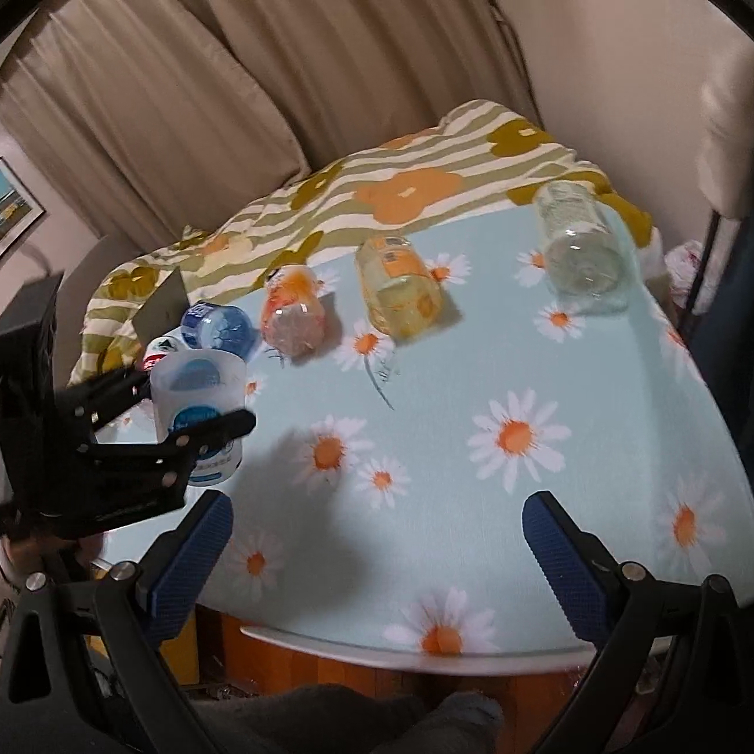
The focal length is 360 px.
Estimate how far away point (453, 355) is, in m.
0.259
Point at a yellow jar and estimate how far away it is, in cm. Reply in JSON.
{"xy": [400, 287], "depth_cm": 25.1}
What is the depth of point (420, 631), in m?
0.163
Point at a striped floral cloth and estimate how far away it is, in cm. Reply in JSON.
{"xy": [374, 192], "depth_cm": 84.5}
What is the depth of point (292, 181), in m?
1.270
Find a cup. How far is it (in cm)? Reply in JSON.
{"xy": [199, 415], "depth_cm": 18.8}
